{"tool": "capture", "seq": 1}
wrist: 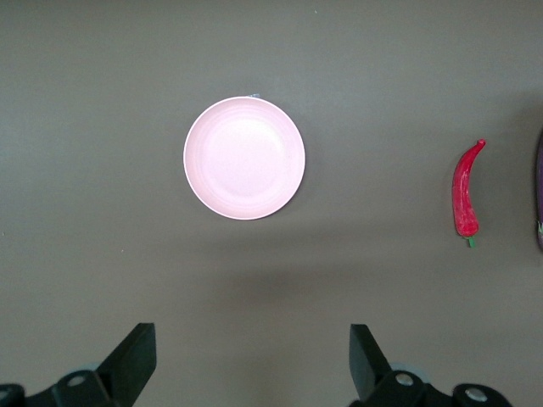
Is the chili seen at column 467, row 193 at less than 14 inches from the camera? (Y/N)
N

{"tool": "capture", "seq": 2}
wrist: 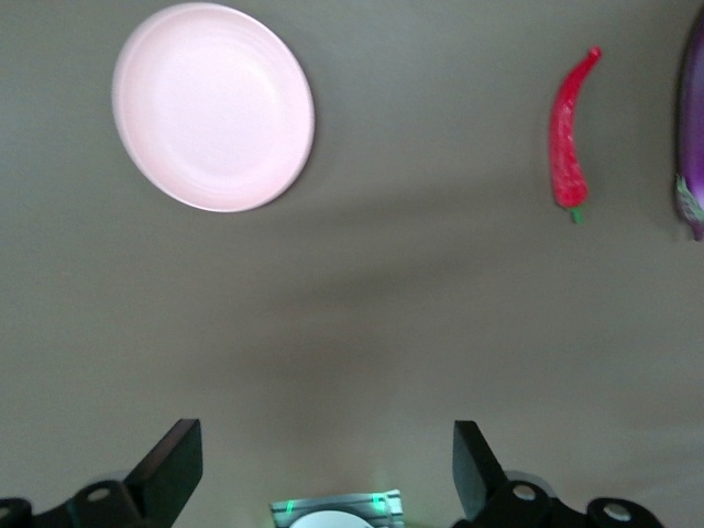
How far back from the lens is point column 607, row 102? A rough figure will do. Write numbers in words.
seventeen inches

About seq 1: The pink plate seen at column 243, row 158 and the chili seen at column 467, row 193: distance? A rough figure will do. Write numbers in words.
fourteen inches

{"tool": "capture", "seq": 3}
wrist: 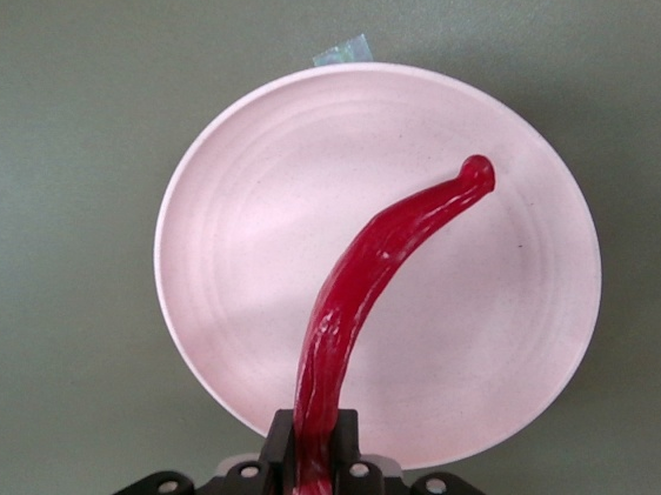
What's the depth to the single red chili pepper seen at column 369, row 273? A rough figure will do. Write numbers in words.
six inches

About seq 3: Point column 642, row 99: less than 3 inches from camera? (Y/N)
N

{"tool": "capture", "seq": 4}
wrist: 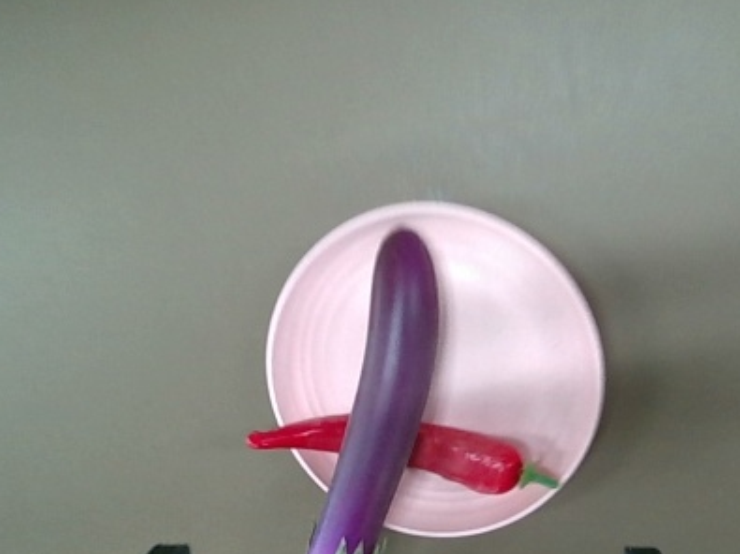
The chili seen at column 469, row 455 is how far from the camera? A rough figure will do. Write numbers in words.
seventeen inches

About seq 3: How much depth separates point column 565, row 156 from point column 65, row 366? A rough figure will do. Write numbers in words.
four inches

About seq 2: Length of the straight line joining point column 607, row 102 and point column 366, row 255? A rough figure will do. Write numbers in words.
twelve inches

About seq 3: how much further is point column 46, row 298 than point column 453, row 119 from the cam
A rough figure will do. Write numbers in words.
three inches

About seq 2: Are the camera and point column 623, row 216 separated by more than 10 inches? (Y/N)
Y

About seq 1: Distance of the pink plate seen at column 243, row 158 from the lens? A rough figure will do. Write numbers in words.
twenty-two inches

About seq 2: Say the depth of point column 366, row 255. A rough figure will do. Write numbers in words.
twenty inches

